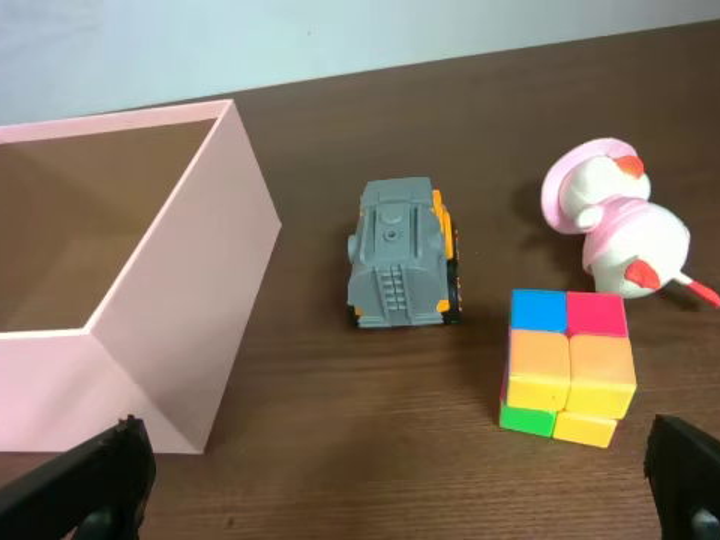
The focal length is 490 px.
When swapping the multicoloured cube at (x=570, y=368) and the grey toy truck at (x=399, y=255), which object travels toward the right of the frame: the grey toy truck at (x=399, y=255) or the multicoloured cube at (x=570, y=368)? the grey toy truck
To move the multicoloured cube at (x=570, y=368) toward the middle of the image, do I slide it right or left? left
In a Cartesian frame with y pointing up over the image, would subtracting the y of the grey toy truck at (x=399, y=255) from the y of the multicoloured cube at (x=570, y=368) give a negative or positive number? negative
